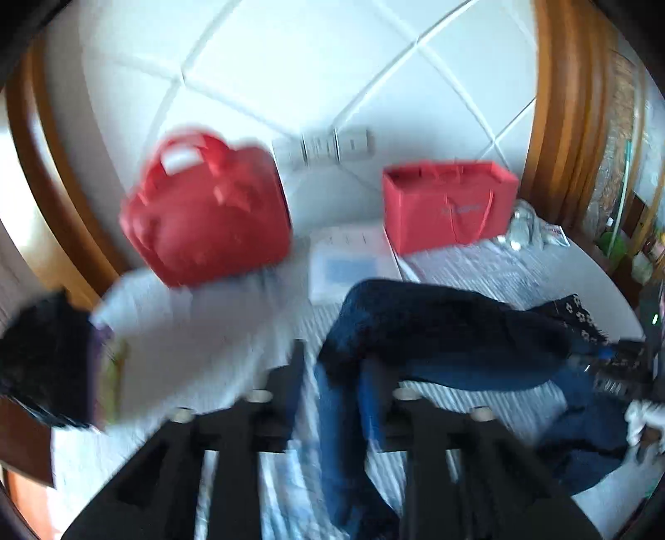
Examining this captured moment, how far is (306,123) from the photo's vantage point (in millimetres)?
560

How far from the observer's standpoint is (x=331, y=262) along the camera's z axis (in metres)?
0.489

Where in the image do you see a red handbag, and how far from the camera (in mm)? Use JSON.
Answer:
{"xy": [208, 208], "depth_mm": 357}

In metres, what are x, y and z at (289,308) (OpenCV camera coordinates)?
(-0.070, 0.043, 0.444)

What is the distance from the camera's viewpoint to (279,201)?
432mm

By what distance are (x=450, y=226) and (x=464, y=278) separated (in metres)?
0.102

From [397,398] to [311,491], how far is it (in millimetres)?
285

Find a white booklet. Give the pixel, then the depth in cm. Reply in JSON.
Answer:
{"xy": [349, 262], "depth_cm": 48.6}

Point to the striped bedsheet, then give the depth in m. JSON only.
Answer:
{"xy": [478, 262], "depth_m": 0.462}

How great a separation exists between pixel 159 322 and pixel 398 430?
538 millimetres

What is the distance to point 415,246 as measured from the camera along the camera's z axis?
0.478 meters

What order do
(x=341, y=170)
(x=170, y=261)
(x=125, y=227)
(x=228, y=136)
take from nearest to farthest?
(x=125, y=227) < (x=170, y=261) < (x=228, y=136) < (x=341, y=170)

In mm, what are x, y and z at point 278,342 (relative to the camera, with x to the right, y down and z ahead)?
(-81, 95, 401)

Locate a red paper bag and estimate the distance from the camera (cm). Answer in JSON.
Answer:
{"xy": [449, 204], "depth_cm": 40.5}

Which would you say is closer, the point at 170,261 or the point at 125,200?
the point at 170,261

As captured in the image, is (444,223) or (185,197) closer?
(185,197)

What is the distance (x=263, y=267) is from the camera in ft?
1.699

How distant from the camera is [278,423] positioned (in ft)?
0.232

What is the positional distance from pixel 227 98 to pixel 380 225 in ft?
1.609

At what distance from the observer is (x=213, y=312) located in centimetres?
45.5

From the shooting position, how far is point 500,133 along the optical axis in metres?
0.601
